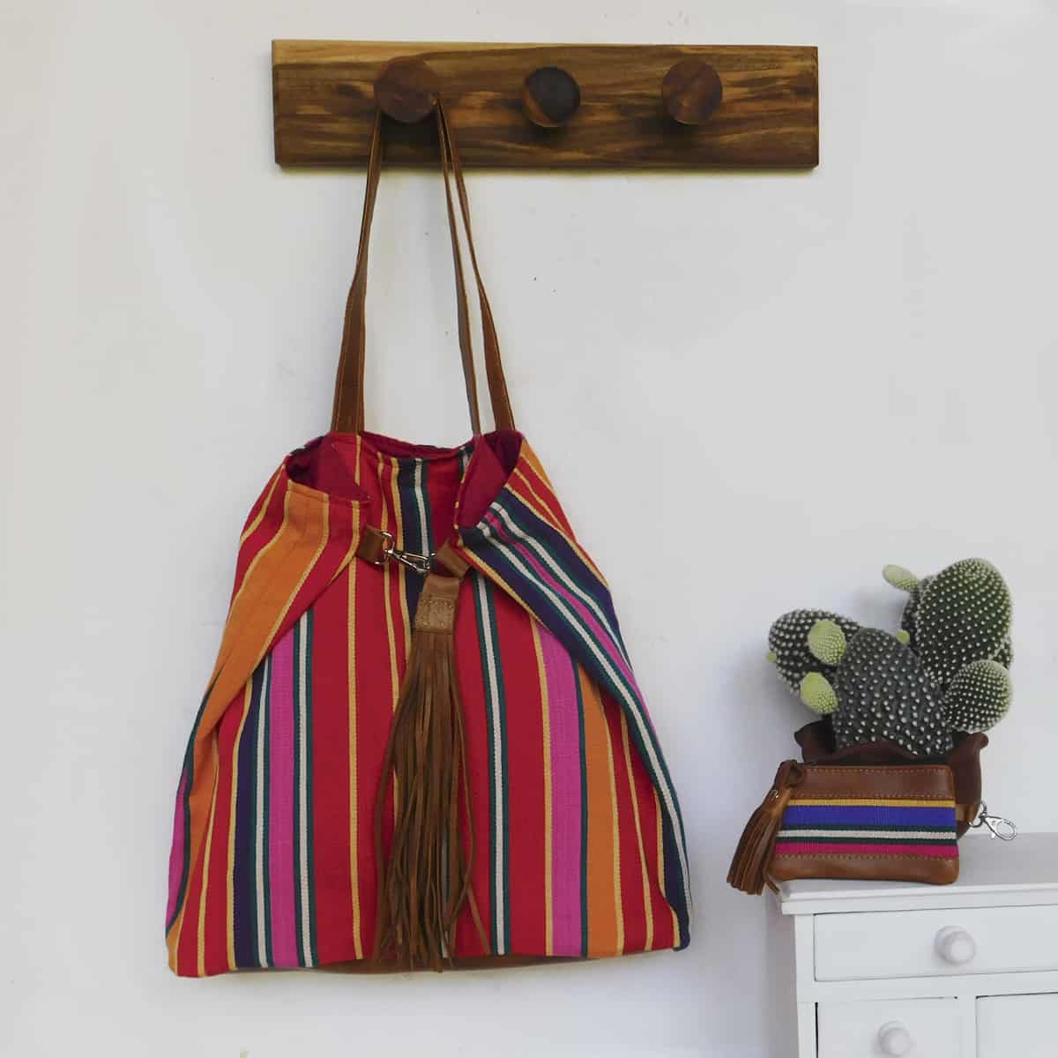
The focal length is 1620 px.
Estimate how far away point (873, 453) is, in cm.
138.8
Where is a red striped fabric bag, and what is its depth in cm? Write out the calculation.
Pixel: (420, 714)
Opposite edges: (427, 962), (439, 105)
Size in pixels = sqrt((439 - 427)**2 + (962 - 105)**2) = 857 px
Physical size ~ 66.9 cm
Depth = focal length * physical size / size in pixels = 1620 * 66.9 / 857 = 126.5 cm
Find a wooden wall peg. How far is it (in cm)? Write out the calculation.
Pixel: (517, 108)
Opposite edges: (276, 100), (818, 108)
Size in pixels = sqrt((818 - 276)**2 + (108 - 100)**2) = 542 px
Physical size ~ 45.2 cm
Depth = focal length * physical size / size in pixels = 1620 * 45.2 / 542 = 135.1 cm
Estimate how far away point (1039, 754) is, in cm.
138.6
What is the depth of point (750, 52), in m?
1.366
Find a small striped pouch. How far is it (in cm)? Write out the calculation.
Pixel: (852, 826)
Opposite edges: (741, 839), (956, 815)
Size in pixels = sqrt((956 - 741)**2 + (839 - 815)**2) = 216 px
Physical size ~ 16.3 cm
Depth = focal length * physical size / size in pixels = 1620 * 16.3 / 216 = 122.2 cm
